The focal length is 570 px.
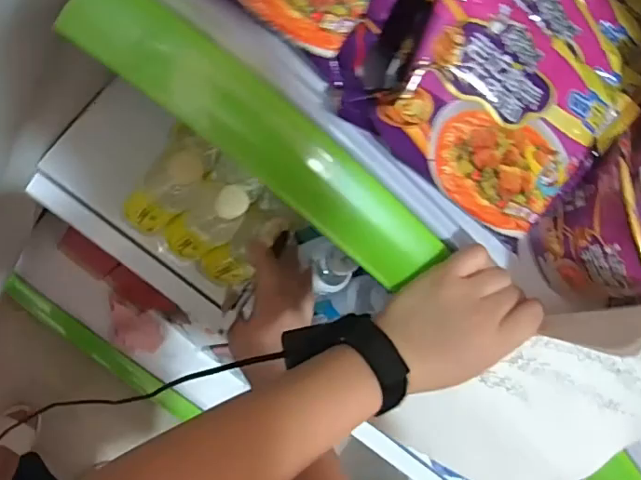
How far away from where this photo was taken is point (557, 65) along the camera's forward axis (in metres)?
0.332

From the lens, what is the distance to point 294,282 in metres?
0.549

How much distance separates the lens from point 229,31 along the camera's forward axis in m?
0.319

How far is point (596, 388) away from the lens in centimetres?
41.5

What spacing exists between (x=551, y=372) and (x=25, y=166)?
61.0 centimetres

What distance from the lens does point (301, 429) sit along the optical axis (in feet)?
1.055

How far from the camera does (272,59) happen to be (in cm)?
33.1

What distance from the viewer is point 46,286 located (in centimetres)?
108.9

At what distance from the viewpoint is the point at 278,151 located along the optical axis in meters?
0.354

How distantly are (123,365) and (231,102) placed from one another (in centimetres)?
96.3

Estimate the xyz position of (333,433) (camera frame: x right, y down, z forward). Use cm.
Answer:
(1.1, 11.7, 33.5)

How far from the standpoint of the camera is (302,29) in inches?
12.35

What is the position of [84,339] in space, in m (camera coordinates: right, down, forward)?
(-0.500, 0.213, 1.134)

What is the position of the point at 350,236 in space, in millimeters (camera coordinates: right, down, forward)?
(20, -3, 374)
